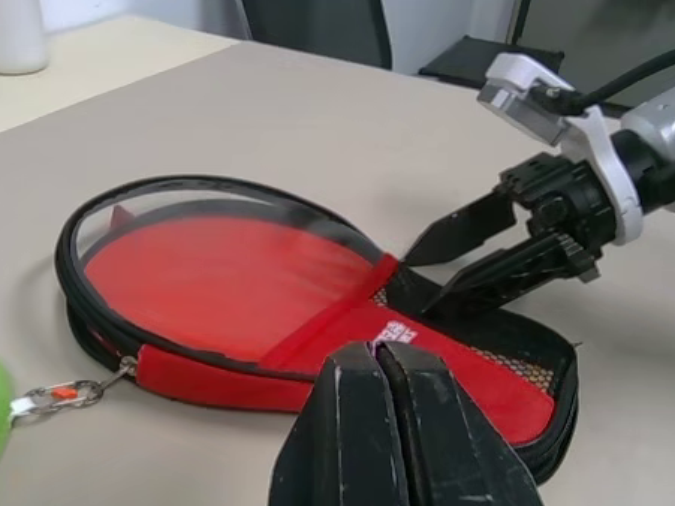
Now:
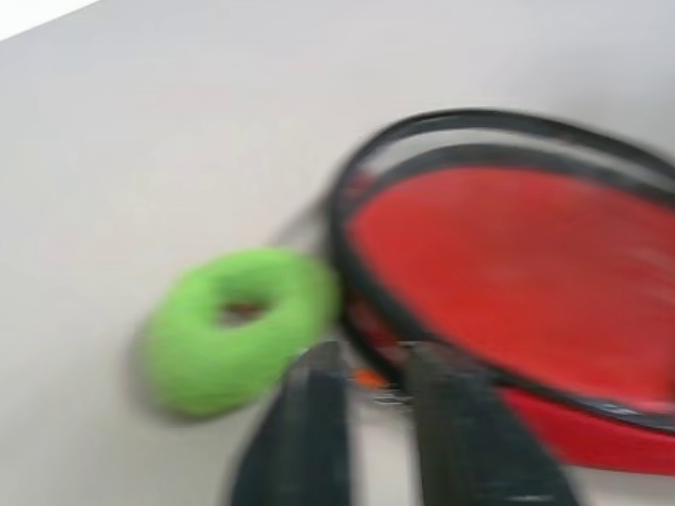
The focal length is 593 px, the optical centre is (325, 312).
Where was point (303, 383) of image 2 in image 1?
on the gripper
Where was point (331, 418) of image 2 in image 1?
on the gripper
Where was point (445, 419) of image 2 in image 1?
on the gripper
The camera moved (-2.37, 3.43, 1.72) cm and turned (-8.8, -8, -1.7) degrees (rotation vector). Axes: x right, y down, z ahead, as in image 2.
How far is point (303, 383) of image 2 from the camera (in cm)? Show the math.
Match in image 1: it moves with the camera, so can't triangulate
Depth by eye ≈ 8.2 cm
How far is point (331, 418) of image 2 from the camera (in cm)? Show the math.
Match in image 1: it moves with the camera, so can't triangulate
Depth by eye ≈ 7.5 cm
